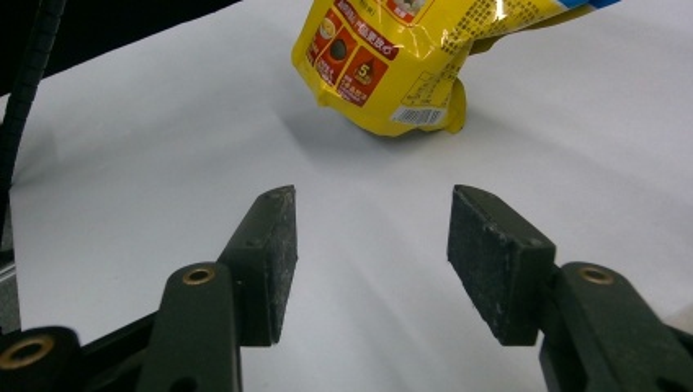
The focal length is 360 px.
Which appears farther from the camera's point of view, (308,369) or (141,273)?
(141,273)

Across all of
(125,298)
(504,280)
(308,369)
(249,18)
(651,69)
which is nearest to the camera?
(504,280)

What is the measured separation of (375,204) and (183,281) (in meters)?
0.137

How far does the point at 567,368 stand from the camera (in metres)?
0.062

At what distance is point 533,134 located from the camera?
212 mm

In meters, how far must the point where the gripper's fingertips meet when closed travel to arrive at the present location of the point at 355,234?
0.074

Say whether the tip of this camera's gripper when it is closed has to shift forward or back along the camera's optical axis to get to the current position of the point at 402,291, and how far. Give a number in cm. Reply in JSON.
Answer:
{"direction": "forward", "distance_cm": 4.9}

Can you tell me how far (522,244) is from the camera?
0.231 ft

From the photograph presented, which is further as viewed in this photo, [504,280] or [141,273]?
[141,273]

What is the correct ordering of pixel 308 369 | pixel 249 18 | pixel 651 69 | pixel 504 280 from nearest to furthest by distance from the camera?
pixel 504 280 → pixel 308 369 → pixel 651 69 → pixel 249 18

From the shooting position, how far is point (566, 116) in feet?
0.713

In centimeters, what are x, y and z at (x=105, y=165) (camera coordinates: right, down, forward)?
(-17.0, -2.1, 25.0)

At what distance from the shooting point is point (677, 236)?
0.160 metres

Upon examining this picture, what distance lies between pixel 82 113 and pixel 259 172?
0.192 metres

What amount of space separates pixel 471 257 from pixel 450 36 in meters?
0.120

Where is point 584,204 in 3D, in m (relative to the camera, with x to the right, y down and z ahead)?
(0.119, 0.005, 0.177)

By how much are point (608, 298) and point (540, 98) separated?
0.206 meters

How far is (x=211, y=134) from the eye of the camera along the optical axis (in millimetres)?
254

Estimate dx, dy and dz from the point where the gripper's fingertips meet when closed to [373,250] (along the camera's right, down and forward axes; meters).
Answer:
(0.005, 0.021, 0.065)

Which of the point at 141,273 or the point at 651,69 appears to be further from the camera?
the point at 651,69

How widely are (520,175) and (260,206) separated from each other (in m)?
0.157

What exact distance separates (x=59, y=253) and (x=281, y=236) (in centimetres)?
19.3

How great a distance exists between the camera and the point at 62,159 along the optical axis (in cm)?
26.2

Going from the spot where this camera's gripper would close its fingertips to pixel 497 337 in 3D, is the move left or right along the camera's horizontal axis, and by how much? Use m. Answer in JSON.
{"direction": "right", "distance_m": 0.024}

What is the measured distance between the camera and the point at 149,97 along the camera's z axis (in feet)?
0.977

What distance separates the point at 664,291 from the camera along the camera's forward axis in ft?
0.478

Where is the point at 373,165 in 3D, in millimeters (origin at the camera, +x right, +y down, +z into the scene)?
(17, -18, 213)
